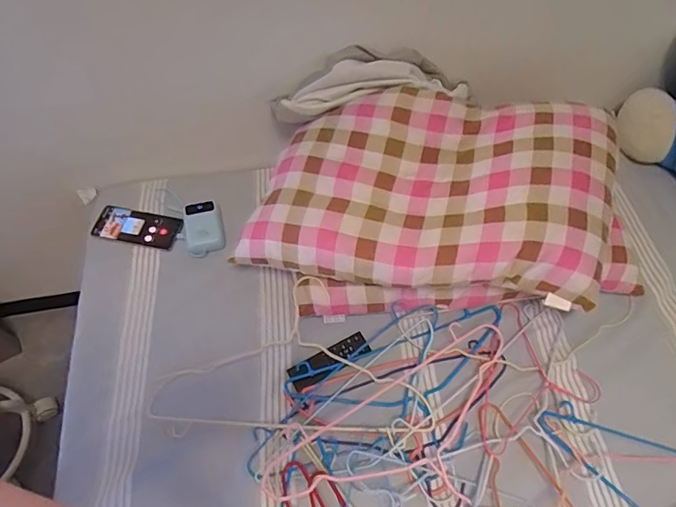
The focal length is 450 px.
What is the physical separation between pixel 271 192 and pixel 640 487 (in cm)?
70.6

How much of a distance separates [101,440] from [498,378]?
0.610m

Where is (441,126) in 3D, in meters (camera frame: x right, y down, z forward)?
(0.167, -0.205, 0.725)

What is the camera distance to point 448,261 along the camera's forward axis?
2.192 feet

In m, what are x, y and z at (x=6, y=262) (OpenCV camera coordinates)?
(-0.781, 0.022, 1.057)

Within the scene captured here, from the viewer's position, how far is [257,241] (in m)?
0.720

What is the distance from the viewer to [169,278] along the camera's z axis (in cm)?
83.2

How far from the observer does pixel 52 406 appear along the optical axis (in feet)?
3.530

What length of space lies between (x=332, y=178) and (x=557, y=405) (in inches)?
19.45

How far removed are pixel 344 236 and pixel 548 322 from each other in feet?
1.284

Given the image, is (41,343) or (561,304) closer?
(561,304)

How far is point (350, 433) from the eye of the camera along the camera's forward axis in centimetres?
68.0

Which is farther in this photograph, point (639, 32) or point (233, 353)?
point (639, 32)

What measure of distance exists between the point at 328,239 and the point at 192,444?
367mm

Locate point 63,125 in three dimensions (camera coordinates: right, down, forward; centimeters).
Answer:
(-32.8, -15.3, 53.6)

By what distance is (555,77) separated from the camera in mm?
913

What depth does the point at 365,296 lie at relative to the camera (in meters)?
0.742

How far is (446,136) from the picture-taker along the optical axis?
0.725 m

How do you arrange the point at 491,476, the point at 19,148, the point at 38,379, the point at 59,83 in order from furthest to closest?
the point at 38,379 > the point at 19,148 > the point at 491,476 > the point at 59,83

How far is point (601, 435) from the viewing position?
67.7 centimetres

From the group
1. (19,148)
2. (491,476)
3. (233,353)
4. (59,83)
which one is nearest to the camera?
(59,83)

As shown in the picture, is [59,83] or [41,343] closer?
[59,83]

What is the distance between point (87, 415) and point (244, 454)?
0.787 feet
